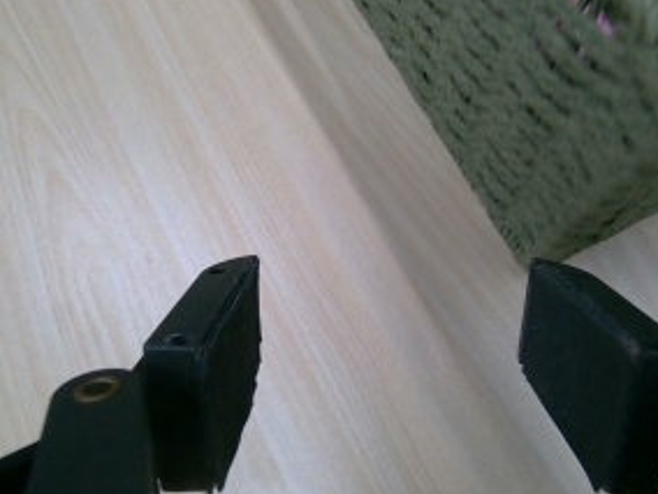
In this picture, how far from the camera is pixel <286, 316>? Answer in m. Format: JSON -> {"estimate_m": 0.203}
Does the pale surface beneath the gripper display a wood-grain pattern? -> Yes, it does.
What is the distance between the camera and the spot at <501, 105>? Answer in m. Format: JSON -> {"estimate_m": 0.153}
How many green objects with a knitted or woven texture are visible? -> One.
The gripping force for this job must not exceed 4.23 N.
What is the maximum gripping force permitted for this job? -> The maximum permitted gripping force is 4.23 N.
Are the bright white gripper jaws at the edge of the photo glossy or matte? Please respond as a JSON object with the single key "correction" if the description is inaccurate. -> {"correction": "The gripper jaws are black, not bright white."}
